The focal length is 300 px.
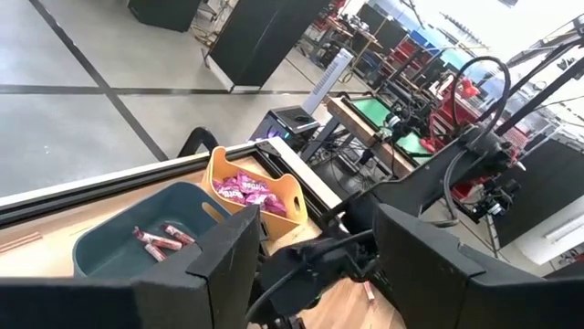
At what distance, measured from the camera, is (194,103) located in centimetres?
252.6

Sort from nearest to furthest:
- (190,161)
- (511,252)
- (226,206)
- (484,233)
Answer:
1. (226,206)
2. (190,161)
3. (511,252)
4. (484,233)

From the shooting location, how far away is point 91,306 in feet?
0.116

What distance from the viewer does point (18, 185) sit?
47.95 inches

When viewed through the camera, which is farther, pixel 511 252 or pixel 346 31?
pixel 346 31

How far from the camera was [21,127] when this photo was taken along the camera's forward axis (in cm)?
141.5

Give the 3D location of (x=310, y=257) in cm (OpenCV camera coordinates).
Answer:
(1.6, 8.7, 28.4)

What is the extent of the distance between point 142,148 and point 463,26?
4.481 metres

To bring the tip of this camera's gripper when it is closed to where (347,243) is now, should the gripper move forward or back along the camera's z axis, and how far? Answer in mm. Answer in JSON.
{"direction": "forward", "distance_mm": 204}

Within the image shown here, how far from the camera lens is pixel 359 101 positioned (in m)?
2.088

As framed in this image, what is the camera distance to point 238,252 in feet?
0.245

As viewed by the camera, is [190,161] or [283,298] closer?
[283,298]

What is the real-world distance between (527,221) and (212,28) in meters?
4.825

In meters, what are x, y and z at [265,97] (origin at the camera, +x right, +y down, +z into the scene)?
(-0.345, -0.837, 3.554)

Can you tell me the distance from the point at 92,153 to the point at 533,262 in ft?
16.062

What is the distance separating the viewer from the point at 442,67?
421.9 cm

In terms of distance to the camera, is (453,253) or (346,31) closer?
(453,253)

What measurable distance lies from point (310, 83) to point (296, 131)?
3360mm

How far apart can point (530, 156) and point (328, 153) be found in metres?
2.650

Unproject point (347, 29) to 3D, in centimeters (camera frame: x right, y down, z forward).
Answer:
(86.5, -222.4, 476.8)

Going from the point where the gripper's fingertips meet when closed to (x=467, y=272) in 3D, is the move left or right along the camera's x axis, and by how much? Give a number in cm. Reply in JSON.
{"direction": "right", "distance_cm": 2.5}

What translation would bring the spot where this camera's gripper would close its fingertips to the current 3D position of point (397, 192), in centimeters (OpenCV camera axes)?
(11.3, 1.1, 24.2)

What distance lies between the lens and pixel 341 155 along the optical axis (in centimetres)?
287.9

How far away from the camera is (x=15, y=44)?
1.787 m

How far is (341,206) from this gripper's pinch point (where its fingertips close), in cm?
24.4

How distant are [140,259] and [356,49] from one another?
4984mm

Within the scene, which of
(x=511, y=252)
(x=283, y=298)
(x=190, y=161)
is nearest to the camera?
(x=283, y=298)
